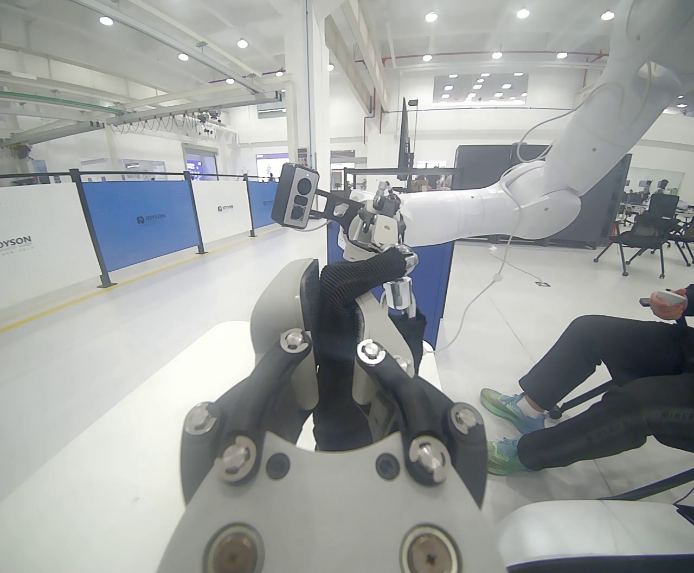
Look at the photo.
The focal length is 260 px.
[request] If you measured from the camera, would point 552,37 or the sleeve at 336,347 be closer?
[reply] The sleeve at 336,347
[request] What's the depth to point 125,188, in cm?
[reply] Approximately 271.2 centimetres
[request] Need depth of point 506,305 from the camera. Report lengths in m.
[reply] Approximately 2.291 metres
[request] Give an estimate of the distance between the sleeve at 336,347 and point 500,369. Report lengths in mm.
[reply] Approximately 1745 millimetres
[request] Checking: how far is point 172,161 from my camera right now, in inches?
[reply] Approximately 218.4 inches
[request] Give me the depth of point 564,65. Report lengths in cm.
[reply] Approximately 459.4 centimetres
